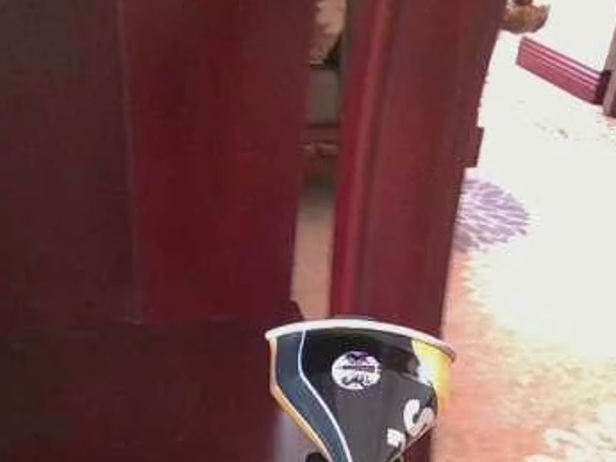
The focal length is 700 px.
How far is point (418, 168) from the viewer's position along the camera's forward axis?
1.259 ft

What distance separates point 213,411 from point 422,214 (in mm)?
371

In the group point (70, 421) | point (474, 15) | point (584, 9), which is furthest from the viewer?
point (584, 9)

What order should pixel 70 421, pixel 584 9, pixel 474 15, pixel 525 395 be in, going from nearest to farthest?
pixel 474 15 → pixel 70 421 → pixel 525 395 → pixel 584 9

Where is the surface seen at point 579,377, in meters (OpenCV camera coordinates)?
(0.347, 0.187, 0.871)

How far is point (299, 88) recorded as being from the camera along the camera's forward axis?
2.362 feet

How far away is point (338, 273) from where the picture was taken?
41.9 cm

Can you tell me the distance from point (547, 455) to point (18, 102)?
65.0cm

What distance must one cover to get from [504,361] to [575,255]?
359 mm

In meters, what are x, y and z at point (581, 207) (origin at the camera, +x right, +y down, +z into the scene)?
(0.524, -0.043, 1.338)

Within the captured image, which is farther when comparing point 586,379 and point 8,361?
point 586,379

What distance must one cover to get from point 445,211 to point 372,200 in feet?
0.14

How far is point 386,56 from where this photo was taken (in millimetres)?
354

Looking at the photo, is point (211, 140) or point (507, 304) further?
point (507, 304)

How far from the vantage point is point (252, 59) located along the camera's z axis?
694 mm

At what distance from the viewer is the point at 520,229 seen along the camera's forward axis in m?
1.23

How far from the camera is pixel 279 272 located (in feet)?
2.67

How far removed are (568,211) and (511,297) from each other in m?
0.37

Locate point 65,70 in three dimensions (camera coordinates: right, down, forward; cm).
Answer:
(-22.2, -14.6, 65.8)

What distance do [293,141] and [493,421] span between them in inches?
15.39

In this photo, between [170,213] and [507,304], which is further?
[507,304]

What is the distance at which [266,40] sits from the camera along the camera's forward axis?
68.7 centimetres

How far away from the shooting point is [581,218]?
1297 mm
